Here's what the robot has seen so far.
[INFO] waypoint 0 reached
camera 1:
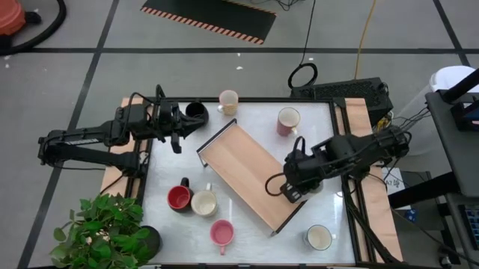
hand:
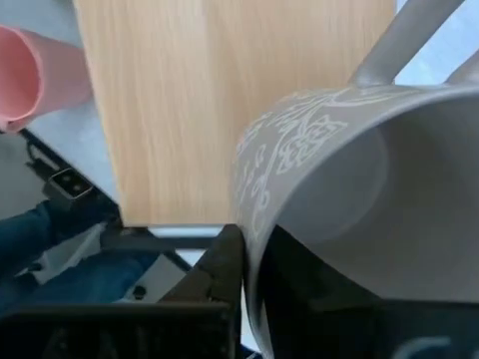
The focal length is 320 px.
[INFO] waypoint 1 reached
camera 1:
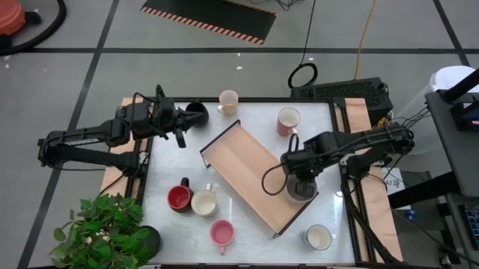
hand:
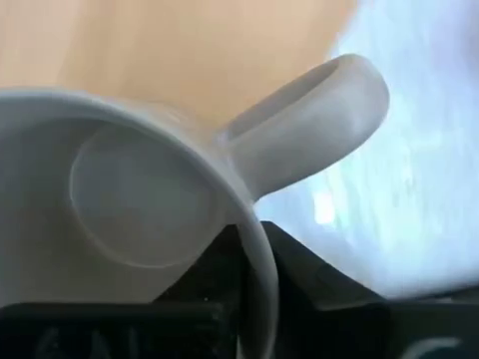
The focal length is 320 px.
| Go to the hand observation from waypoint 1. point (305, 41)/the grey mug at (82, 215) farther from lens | point (305, 41) |
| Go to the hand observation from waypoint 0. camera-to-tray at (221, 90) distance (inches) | 8.4 |
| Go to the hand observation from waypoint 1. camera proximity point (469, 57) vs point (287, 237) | point (287, 237) |
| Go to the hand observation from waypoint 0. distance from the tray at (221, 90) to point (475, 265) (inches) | 6.3 |
